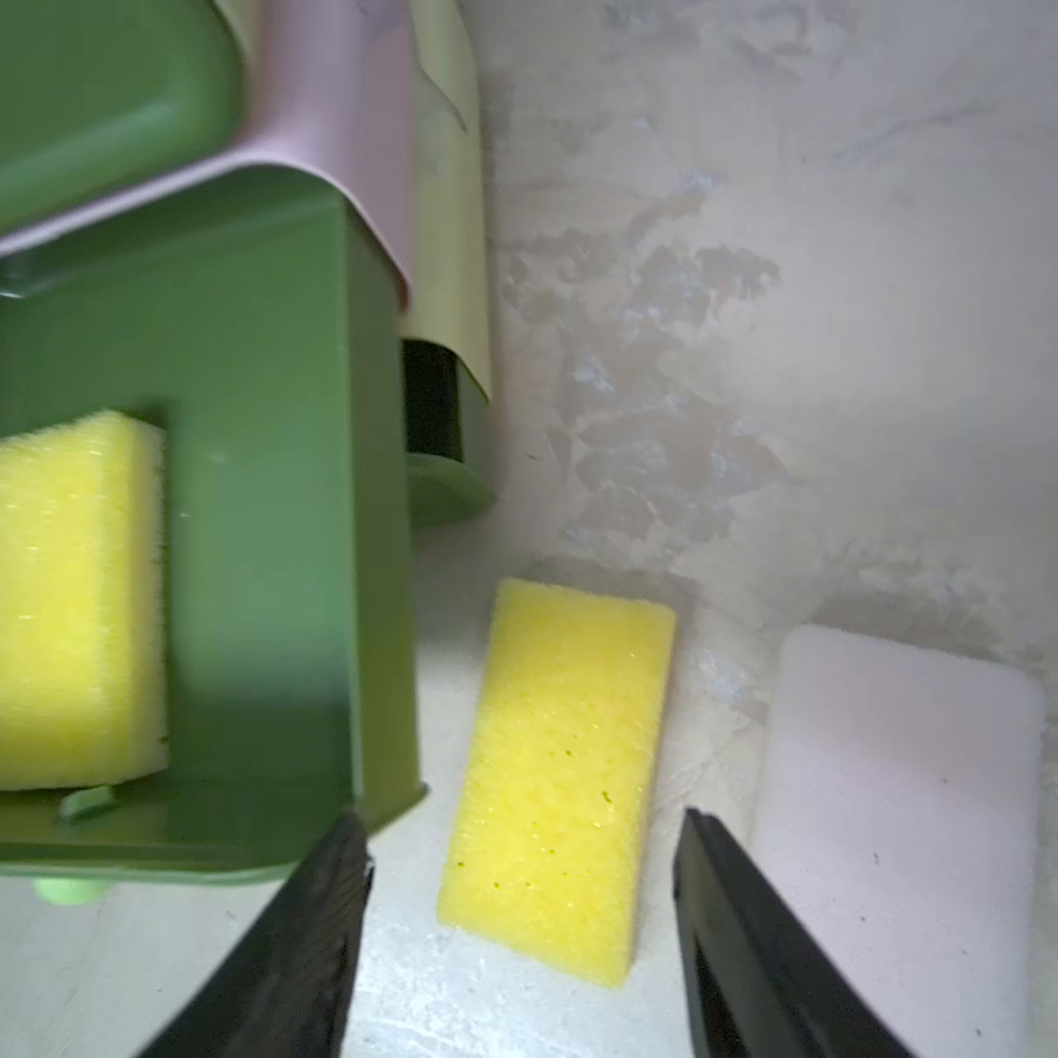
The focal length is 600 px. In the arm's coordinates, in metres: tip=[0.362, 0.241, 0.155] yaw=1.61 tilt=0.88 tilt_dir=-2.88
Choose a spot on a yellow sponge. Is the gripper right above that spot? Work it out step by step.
Yellow sponge: at (548, 835)
Going straight down, the gripper lands at: (617, 820)
Offset right in the picture: about -0.024 m
Offset up in the picture: about -0.005 m
Picture right, in the arm's axes = (cos(yaw), sin(yaw)) = (cos(1.61), sin(1.61)) = (-0.039, 0.999)
Picture up, in the arm's axes = (-sin(yaw), cos(yaw)) = (-0.999, -0.039)
Move = offset right * picture right + offset up * picture up = -0.024 * (-0.039, 0.999) + (-0.005) * (-0.999, -0.039) = (0.006, -0.024) m
New position = tip + move = (0.362, 0.241) + (0.006, -0.024) = (0.368, 0.217) m
Length of the move = sqrt(0.006^2 + (-0.024)^2) = 0.025 m
Lined up (within 0.02 m)? 0.025 >= 0.02, so no
